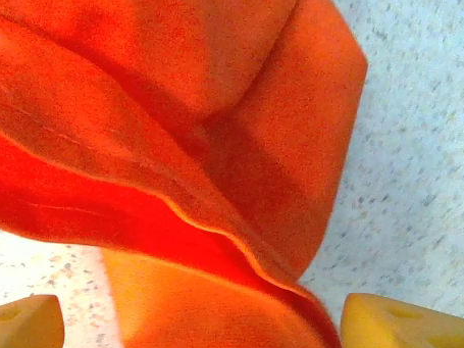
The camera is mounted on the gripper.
Q: How much higher or lower than the tool line is the orange cloth at <201, 137>, as seen by the wrist camera? Roughly is fine. Answer in a sentence.
A: In the gripper frame, the vertical correction needed to align with the orange cloth at <201, 137> is 10mm up.
Q: Along the direction of approach, how far does the orange cloth at <201, 137> lie ahead of the tips? Roughly is fine. Answer in a sentence.
A: The fingertips would draw level with the orange cloth at <201, 137> after a forward move of 86mm.
